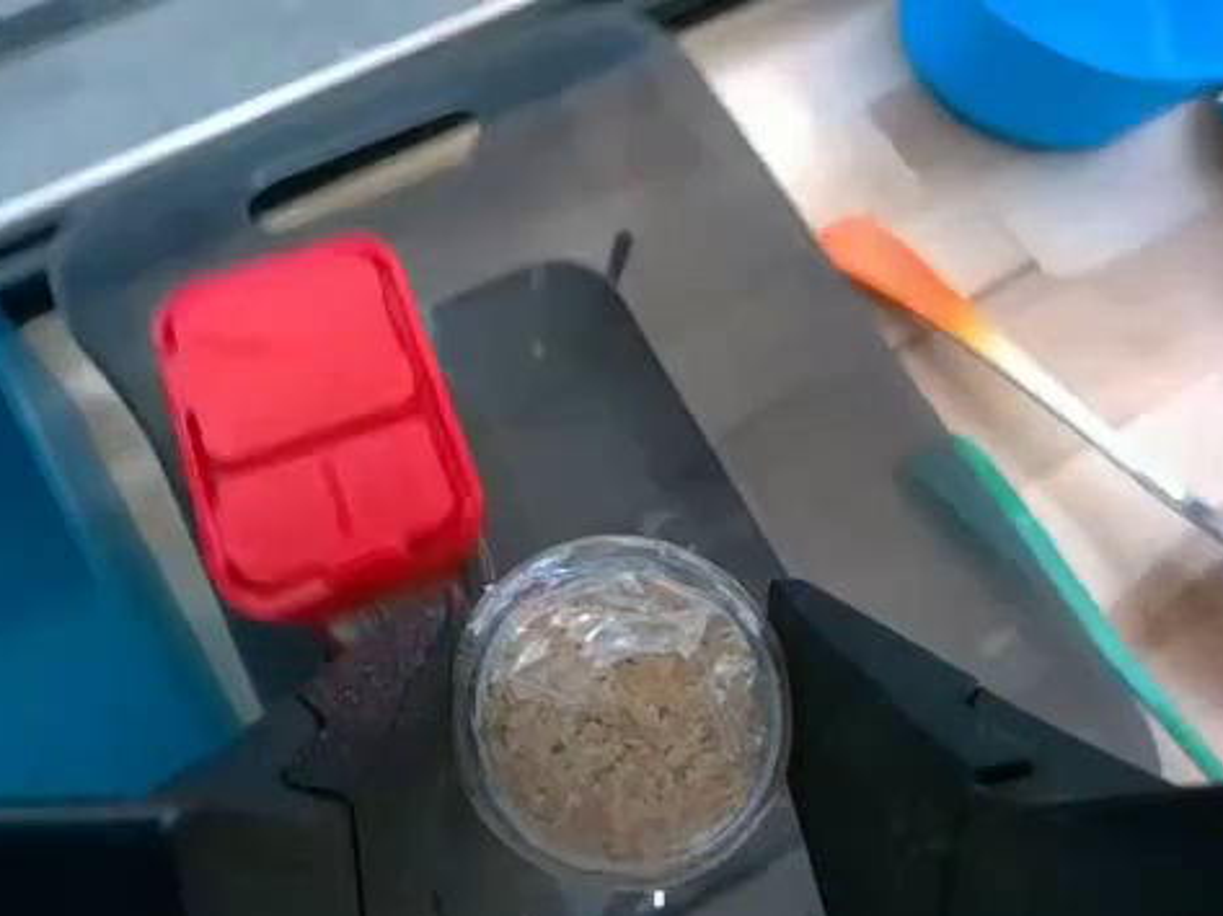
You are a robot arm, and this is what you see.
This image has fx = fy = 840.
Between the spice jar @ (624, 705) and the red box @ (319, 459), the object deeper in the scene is the red box.
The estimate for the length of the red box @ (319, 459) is seven centimetres.
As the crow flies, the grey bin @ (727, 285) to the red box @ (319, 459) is sixteen centimetres.
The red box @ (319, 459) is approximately five centimetres in width.
